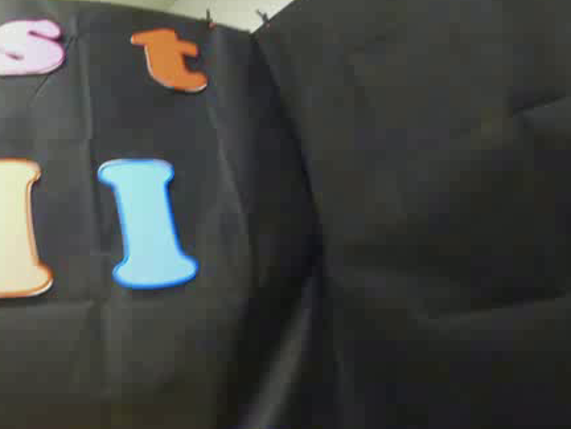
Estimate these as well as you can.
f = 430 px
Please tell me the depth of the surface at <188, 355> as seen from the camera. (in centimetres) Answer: About 72.6 centimetres
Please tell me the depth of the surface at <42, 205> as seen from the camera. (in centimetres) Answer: About 66.7 centimetres
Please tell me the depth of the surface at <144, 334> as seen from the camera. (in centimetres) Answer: About 68.8 centimetres
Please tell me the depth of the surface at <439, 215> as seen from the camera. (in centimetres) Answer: About 88.1 centimetres
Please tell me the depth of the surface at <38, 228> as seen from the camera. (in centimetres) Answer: About 64.3 centimetres
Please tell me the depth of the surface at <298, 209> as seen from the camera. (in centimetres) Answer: About 110.3 centimetres
